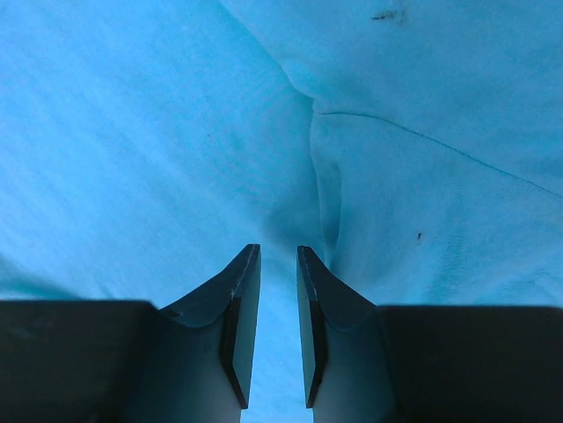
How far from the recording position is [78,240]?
181 mm

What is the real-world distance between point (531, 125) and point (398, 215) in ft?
0.19

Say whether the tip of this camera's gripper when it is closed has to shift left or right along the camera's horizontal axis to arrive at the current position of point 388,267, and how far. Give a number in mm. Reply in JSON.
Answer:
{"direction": "right", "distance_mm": 50}

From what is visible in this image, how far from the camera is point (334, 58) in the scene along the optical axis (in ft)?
0.40

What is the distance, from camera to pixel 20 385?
30mm

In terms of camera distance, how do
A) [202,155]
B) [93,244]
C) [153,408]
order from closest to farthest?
[153,408], [202,155], [93,244]

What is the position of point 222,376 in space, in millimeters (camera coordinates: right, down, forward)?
(-12, 33, 69)

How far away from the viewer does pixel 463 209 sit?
0.14 metres

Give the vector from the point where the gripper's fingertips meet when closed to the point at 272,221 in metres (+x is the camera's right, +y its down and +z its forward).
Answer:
(-0.002, -0.013, 0.012)

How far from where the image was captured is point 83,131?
155 mm

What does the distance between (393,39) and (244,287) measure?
9.7cm

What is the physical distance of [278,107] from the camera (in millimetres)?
139

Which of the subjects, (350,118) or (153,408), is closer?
(153,408)

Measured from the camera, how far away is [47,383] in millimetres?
30

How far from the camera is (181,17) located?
130 millimetres

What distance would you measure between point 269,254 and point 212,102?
75mm

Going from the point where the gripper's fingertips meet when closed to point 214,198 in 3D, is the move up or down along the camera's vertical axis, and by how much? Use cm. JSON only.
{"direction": "up", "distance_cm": 2.4}

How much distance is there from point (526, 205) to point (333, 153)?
81 millimetres

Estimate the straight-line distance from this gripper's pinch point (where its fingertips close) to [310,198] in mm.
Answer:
29

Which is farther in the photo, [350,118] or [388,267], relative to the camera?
[388,267]

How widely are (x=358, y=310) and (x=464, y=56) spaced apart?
0.321 feet

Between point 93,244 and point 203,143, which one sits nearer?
point 203,143

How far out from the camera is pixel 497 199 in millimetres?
138

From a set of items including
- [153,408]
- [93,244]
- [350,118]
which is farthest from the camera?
[93,244]

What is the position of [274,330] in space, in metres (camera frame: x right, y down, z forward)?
(-0.004, 0.066, 0.191)

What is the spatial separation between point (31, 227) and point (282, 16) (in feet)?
0.55

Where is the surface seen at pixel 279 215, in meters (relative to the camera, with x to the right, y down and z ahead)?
(-0.002, 0.002, 0.160)
